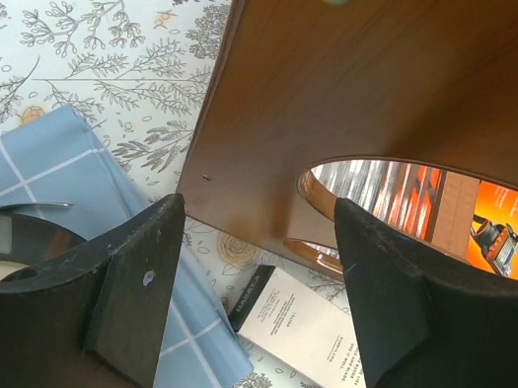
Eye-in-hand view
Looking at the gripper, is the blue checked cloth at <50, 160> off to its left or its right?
left
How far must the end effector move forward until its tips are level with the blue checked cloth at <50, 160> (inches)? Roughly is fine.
4
